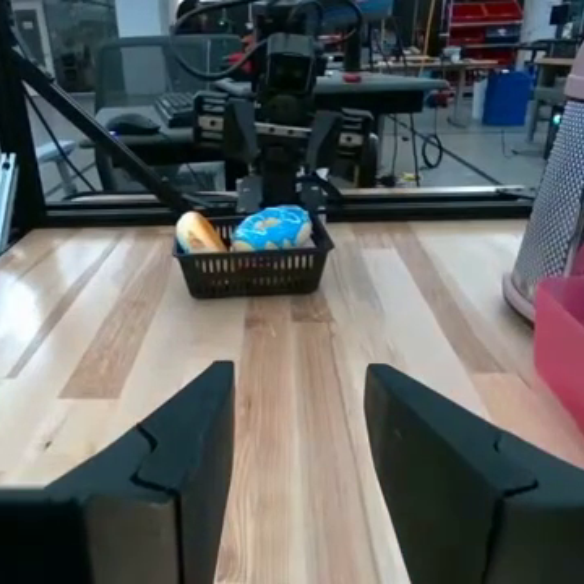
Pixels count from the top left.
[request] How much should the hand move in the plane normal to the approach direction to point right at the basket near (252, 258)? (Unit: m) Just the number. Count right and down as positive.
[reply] (-0.01, 0.09)
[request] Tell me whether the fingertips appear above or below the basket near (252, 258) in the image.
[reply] below
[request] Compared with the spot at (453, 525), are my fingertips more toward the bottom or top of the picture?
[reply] top
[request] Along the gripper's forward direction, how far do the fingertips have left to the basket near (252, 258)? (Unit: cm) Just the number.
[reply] 39
